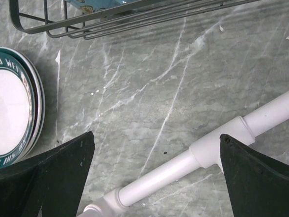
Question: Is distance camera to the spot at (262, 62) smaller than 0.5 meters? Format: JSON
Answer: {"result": true}

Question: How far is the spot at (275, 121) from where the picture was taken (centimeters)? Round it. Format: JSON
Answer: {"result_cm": 21}

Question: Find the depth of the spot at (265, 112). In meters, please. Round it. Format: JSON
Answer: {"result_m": 0.21}

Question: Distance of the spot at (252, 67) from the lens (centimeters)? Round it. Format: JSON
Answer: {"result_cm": 24}

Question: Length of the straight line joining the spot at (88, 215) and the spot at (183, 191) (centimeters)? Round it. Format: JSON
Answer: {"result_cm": 12}

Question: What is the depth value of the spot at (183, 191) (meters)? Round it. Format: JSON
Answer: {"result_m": 0.27}

